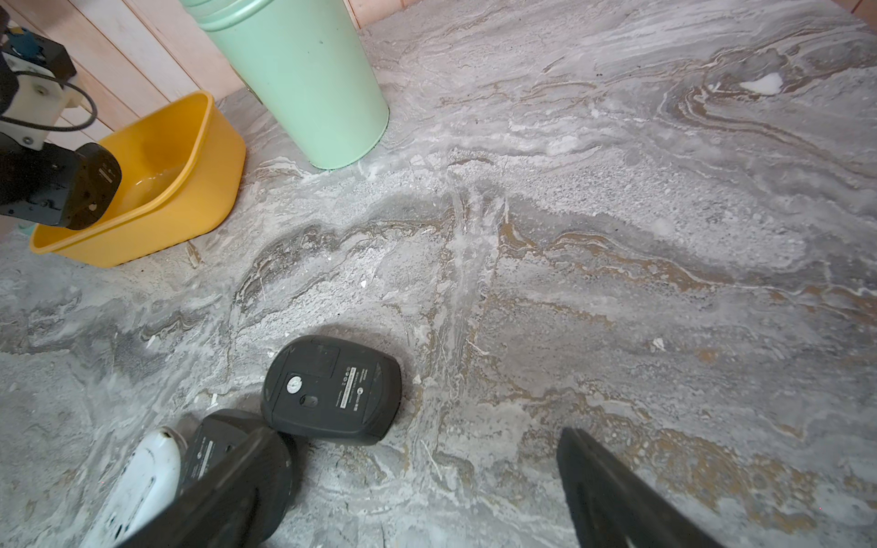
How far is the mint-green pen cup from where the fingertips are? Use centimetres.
27.2
